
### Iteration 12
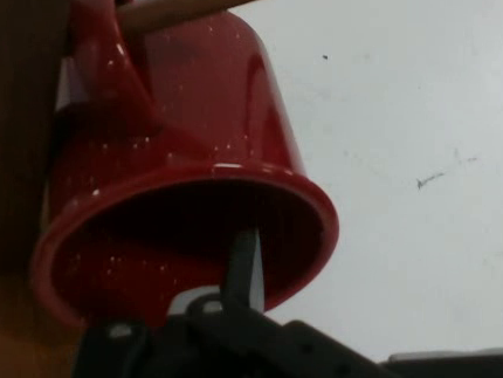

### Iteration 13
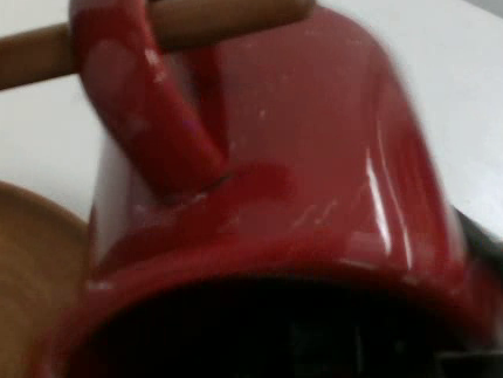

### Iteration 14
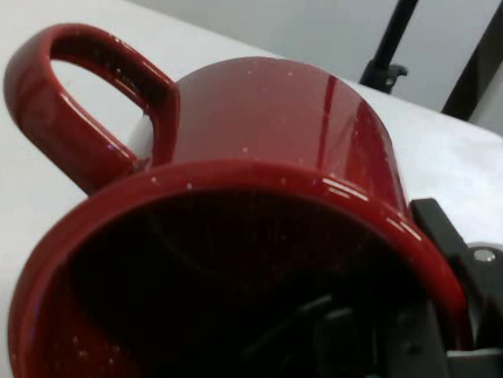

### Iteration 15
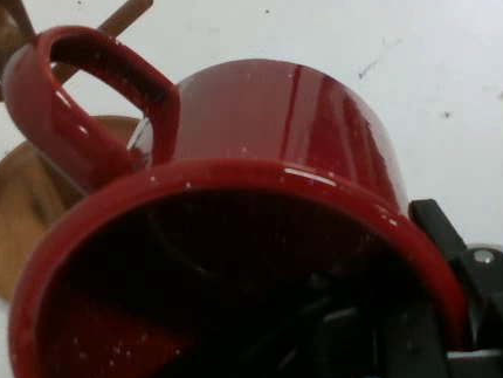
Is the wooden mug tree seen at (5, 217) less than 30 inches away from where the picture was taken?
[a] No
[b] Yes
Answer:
[b]
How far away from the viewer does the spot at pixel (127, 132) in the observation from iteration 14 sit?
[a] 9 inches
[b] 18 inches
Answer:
[b]
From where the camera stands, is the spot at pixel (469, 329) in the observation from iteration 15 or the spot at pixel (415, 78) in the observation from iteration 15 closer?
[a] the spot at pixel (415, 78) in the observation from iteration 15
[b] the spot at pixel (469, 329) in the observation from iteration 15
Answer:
[b]
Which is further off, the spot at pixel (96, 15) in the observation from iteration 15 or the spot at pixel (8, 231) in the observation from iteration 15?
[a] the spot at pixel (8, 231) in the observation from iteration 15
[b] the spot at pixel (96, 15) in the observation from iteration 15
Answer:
[b]
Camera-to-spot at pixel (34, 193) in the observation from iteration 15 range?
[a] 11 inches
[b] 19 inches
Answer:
[b]
